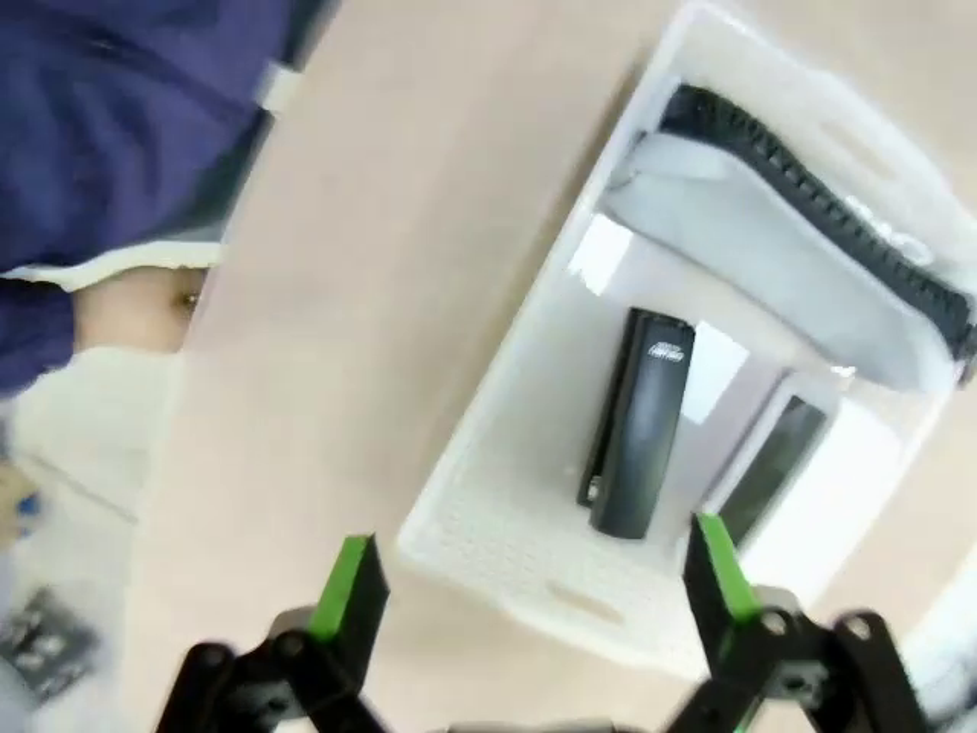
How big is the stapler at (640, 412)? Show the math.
Actual span ≈ 12.3 cm
Endpoints: (607, 533), (668, 317)
Span in pixels = √((668 − 607)² + (533 − 317)²) = 224 px
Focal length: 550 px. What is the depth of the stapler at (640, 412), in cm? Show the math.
Distance from the camera = focal length × actual span ÷ span in pixels = 550 × 12.3 ÷ 224 = 30.2 cm
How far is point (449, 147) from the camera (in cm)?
27.5
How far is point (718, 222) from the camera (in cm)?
22.7
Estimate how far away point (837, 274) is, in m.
0.213
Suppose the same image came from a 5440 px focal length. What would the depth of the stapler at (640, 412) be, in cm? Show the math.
Distance from the camera = focal length × actual span ÷ span in pixels = 5440 × 12.3 ÷ 224 = 298.7 cm
